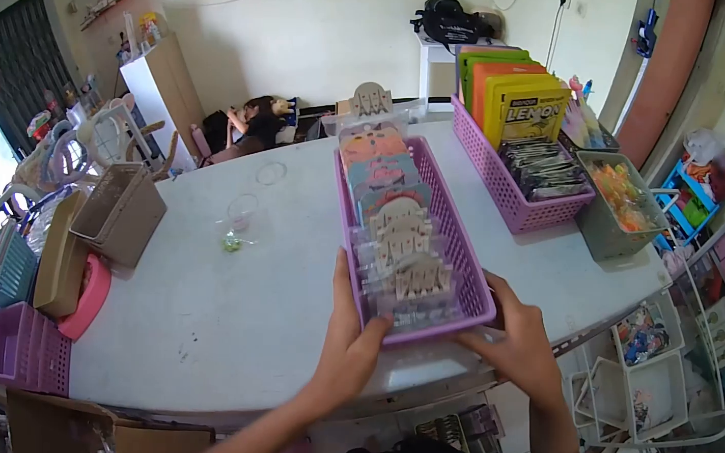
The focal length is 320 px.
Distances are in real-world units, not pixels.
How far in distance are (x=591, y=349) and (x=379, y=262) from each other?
56.97 inches

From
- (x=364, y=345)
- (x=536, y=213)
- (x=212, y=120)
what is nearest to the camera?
(x=364, y=345)

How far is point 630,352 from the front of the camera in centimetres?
77.4

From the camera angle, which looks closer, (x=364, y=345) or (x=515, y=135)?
(x=364, y=345)

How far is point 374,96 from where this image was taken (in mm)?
322

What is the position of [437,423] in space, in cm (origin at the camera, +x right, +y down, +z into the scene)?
(27.0, 74.6, 99.1)

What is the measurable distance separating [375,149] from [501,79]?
0.177 meters

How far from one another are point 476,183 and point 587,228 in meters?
0.171

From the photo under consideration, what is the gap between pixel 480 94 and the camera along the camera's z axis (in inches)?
14.19

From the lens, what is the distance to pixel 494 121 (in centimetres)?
34.2

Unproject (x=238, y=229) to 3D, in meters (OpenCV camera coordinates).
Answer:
(-0.168, 0.003, 0.401)

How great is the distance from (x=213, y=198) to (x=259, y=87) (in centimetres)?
205.9

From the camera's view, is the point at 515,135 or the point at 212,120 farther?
the point at 212,120

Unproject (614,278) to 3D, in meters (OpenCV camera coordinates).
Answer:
(0.327, 0.066, 0.308)

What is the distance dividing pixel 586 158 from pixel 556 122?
0.065 metres

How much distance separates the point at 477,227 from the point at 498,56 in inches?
9.52

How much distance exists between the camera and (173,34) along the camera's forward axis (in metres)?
1.680

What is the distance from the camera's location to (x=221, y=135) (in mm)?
2212

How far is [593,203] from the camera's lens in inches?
12.52

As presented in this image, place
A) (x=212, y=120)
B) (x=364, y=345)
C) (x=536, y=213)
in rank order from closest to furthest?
1. (x=364, y=345)
2. (x=536, y=213)
3. (x=212, y=120)

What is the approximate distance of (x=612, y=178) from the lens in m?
0.322

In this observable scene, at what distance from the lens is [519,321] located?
0.738 ft
